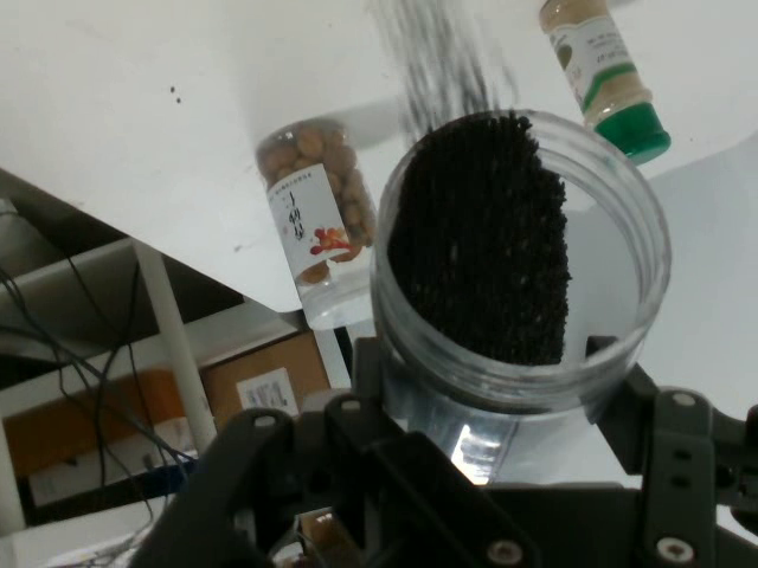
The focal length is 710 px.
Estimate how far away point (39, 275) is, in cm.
128.4
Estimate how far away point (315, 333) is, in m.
1.251
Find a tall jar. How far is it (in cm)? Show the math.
Pixel: (320, 200)
Edges: (294, 123), (358, 319)
Apparent size = √((358 − 294)² + (319 − 123)²) = 206 px
Actual size ≈ 12.7 cm
Distance from the camera = focal length × actual size / apparent size = 710 × 12.7 / 206 = 43.8 cm
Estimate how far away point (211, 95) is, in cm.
37.9
